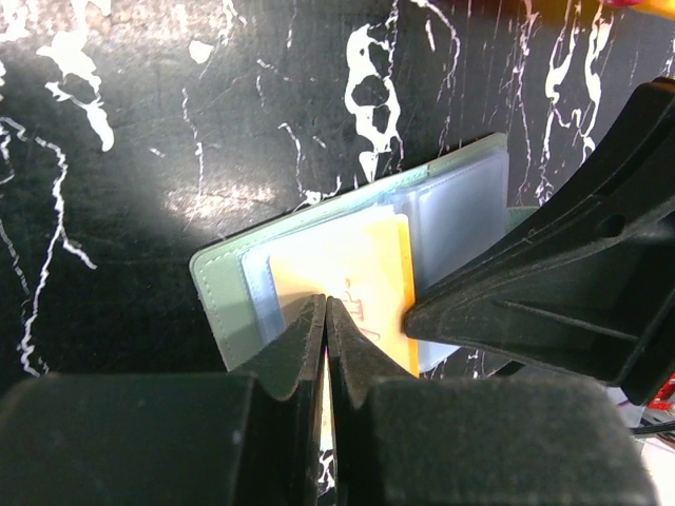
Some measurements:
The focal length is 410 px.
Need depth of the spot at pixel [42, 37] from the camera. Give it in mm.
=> 91 mm.
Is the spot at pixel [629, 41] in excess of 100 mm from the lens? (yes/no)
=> Yes.
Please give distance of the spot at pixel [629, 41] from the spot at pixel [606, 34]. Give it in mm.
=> 31 mm.
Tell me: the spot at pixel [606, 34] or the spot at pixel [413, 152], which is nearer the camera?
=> The spot at pixel [413, 152].
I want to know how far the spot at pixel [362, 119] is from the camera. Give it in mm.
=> 149 mm.
